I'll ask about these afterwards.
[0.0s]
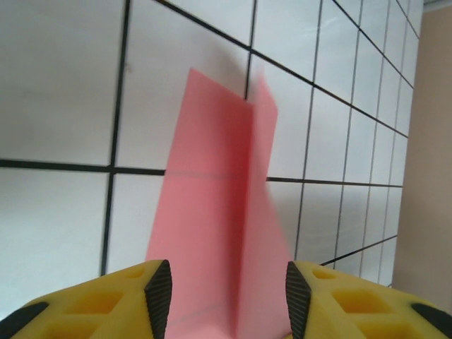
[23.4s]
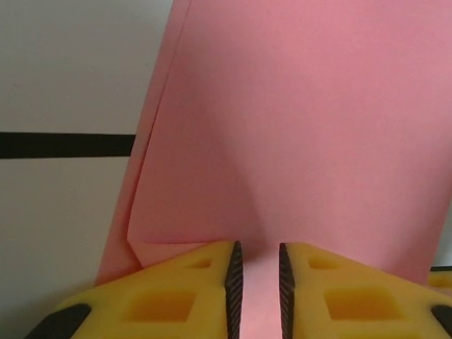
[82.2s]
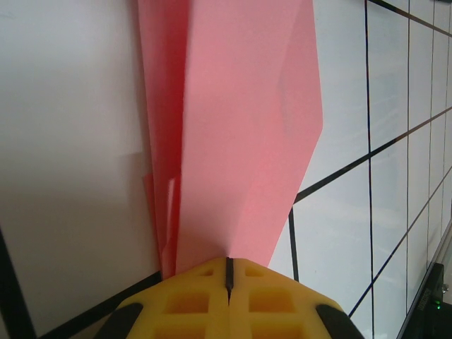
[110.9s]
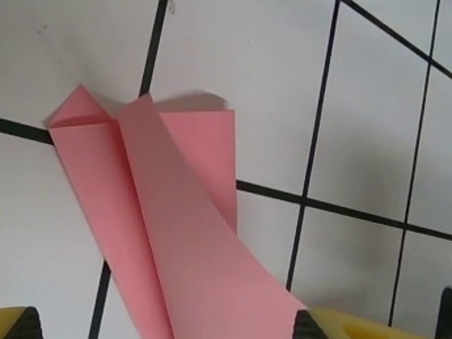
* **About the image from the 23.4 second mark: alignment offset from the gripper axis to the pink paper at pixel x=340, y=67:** 0.020 metres to the right, then 0.035 metres up
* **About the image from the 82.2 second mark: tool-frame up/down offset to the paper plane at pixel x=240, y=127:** 0.044 metres up
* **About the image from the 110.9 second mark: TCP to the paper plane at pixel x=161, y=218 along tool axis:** 0.077 metres
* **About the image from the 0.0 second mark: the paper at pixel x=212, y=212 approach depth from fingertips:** 0.101 metres
